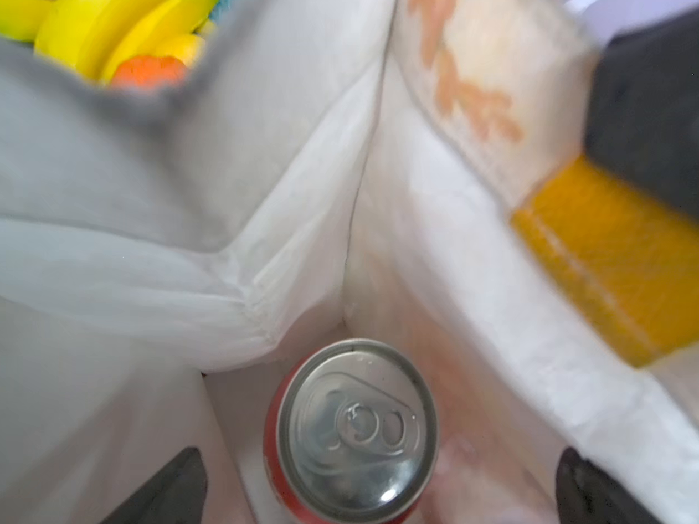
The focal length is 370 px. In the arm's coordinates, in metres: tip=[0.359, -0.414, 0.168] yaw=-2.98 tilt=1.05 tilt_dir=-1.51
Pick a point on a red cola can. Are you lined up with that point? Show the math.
Red cola can: at (353, 432)
Where the gripper would land if lowered straight down: (367, 483)
Error right in the image ~ -0.005 m
Error up in the image ~ 0.013 m
Image right, in the arm's axes = (cos(yaw), sin(yaw)) = (cos(-2.98), sin(-2.98)) = (-0.987, -0.161)
Image up, in the arm's axes = (-sin(yaw), cos(yaw)) = (0.161, -0.987)
Move = error right * image right + error up * image up = -0.005 * (-0.987, -0.161) + 0.013 * (0.161, -0.987) = (0.007, -0.012) m
Target = tip + move = (0.359, -0.414) + (0.007, -0.012) = (0.366, -0.426) m
Length of the move = sqrt(0.007**2 + (-0.012)**2) = 0.014 m
Lined up (within 0.02 m)? 0.014 < 0.02, so yes
